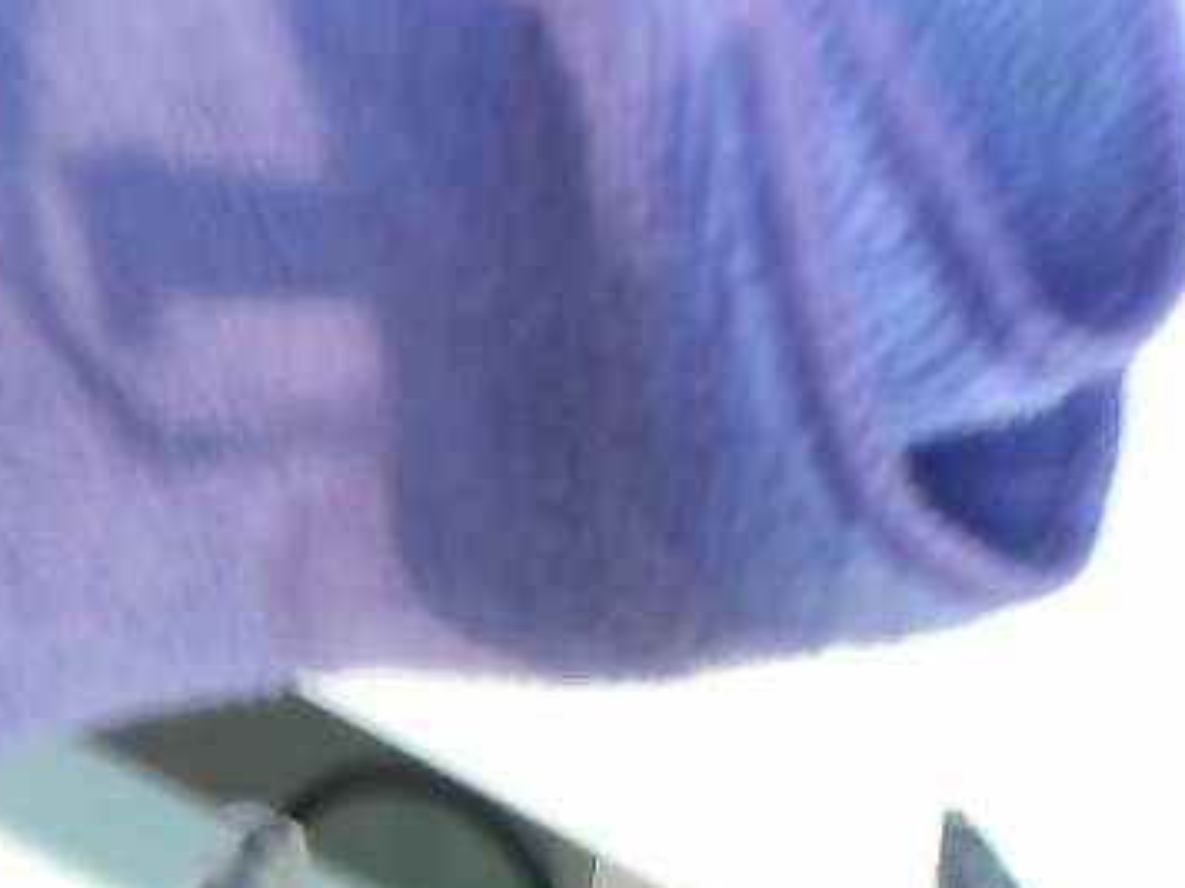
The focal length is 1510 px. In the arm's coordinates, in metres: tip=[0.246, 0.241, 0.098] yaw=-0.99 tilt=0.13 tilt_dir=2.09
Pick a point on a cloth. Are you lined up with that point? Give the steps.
Cloth: at (441, 98)
Where the gripper would land: (712, 515)
Error right in the picture: about -0.023 m
Error up in the picture: about 0.029 m
Picture right, in the arm's axes = (cos(yaw), sin(yaw)) = (cos(-0.99), sin(-0.99)) = (0.549, -0.836)
Picture up, in the arm's axes = (-sin(yaw), cos(yaw)) = (0.836, 0.549)
Move = error right * picture right + error up * picture up = -0.023 * (0.549, -0.836) + 0.029 * (0.836, 0.549) = (0.012, 0.035) m
Target = tip + move = (0.246, 0.241) + (0.012, 0.035) = (0.258, 0.276) m
Distance to move = sqrt(0.012^2 + 0.035^2) = 0.037 m
Lined up (within 0.02 m)? 0.037 >= 0.02, so no
